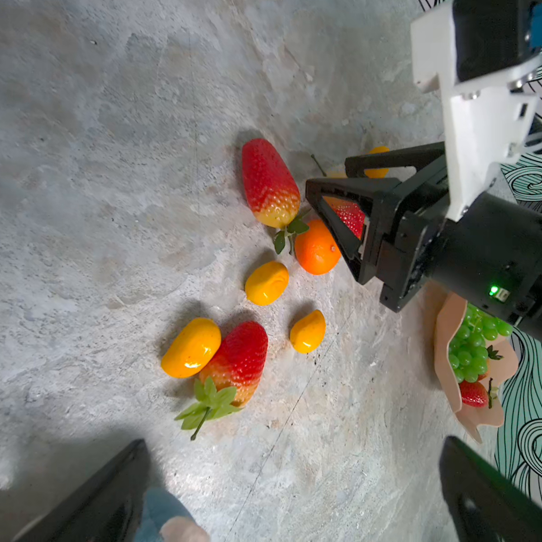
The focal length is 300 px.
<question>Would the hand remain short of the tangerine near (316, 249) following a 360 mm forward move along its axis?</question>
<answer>no</answer>
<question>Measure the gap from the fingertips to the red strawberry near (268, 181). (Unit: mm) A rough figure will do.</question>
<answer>160 mm</answer>
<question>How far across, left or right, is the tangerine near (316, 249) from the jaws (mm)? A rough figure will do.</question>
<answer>right 16 mm</answer>
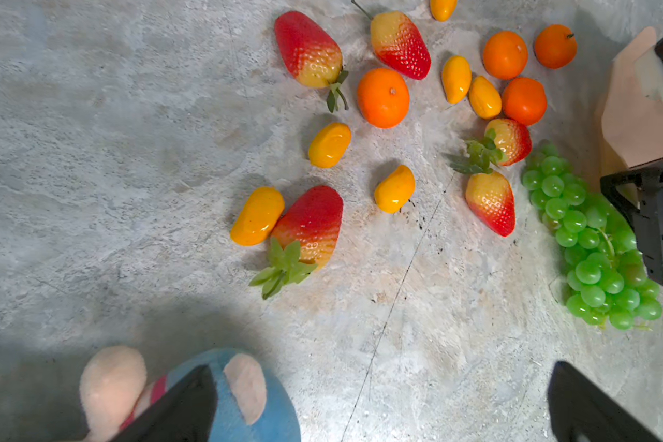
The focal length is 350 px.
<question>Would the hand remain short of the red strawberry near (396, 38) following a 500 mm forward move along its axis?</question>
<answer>no</answer>
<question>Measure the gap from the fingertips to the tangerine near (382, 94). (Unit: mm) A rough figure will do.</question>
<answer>198 mm</answer>
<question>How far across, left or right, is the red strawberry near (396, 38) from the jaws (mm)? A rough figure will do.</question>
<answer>right 10 mm</answer>
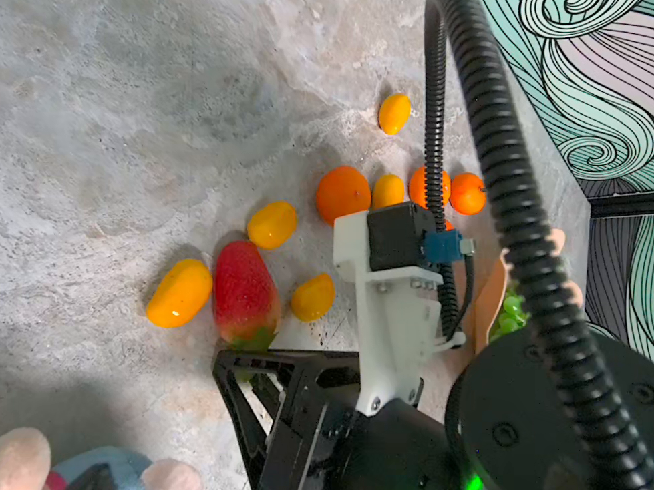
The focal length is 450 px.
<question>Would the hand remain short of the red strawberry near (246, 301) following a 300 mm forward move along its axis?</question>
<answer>no</answer>
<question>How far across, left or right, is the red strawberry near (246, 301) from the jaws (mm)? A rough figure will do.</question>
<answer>left 49 mm</answer>
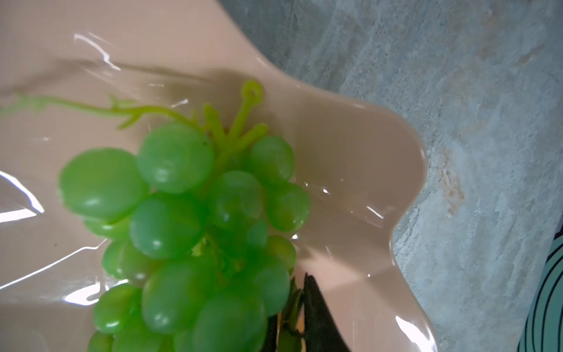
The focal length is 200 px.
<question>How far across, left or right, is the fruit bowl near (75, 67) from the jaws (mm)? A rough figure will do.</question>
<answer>left 67 mm</answer>
